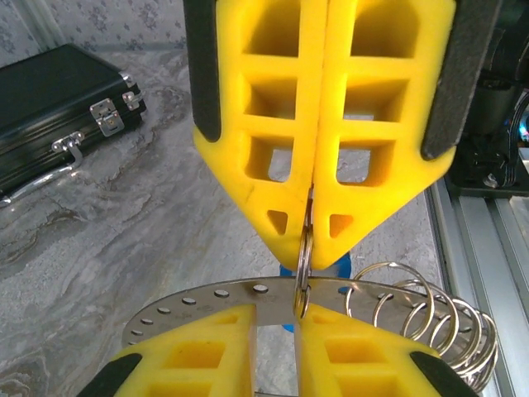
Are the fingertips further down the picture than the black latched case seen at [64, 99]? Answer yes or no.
Yes.

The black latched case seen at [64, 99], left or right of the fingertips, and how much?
Left by 23.1 centimetres.

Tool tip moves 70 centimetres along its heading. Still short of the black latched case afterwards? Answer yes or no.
No.

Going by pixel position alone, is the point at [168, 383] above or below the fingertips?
Below.

